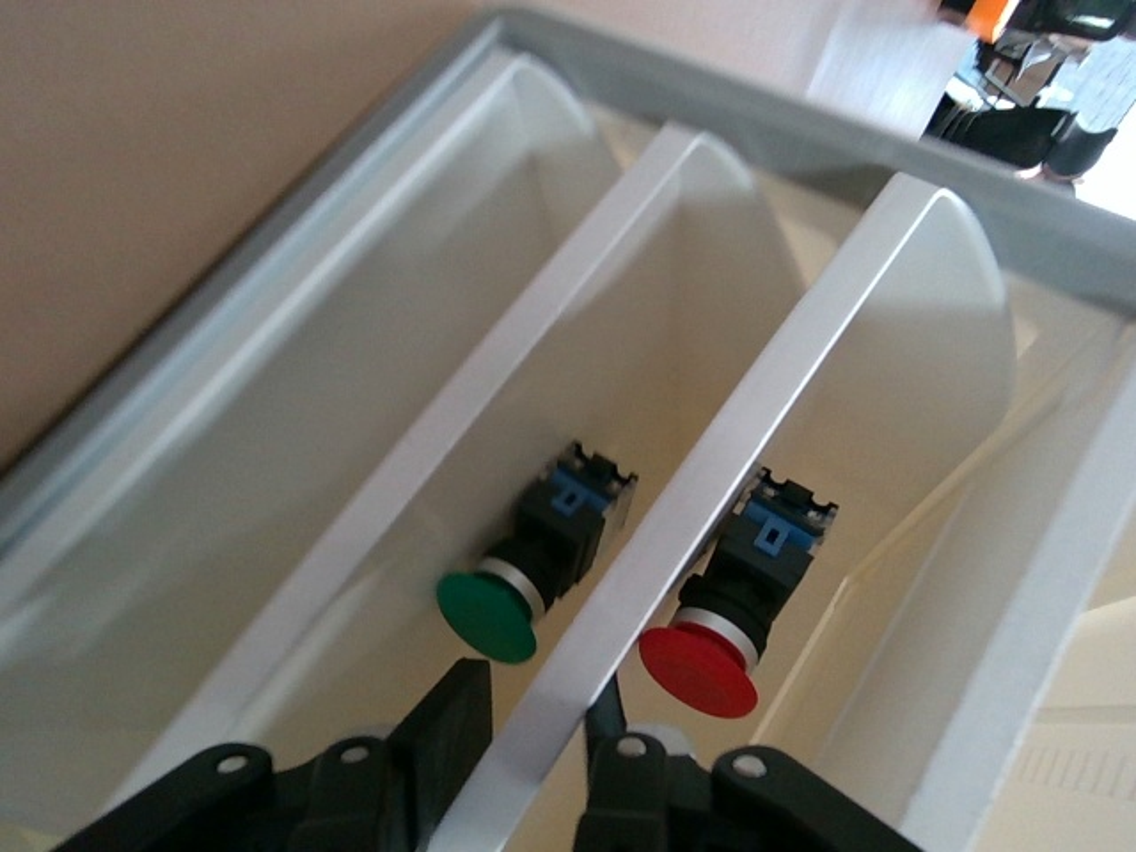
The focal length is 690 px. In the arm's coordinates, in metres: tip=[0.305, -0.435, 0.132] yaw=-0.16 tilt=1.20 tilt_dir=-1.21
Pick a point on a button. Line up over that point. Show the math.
Button: at (721, 668)
Where the gripper would land: (387, 577)
Error right in the picture ≈ 0.039 m
Error up in the picture ≈ -0.024 m
Picture right, in the arm's axes = (cos(yaw), sin(yaw)) = (cos(-0.16), sin(-0.16)) = (0.987, -0.159)
Picture up, in the arm's axes = (-sin(yaw), cos(yaw)) = (0.159, 0.987)
Move = error right × picture right + error up × picture up = 0.039 × (0.987, -0.159) + (-0.024) × (0.159, 0.987) = (0.035, -0.030) m
Target = tip + move = (0.305, -0.435) + (0.035, -0.030) = (0.340, -0.465) m
Distance to move = √(0.035² + (-0.030)²) = 0.046 m
Lined up before the move (within 0.02 m)? 0.046 ≥ 0.02, so no
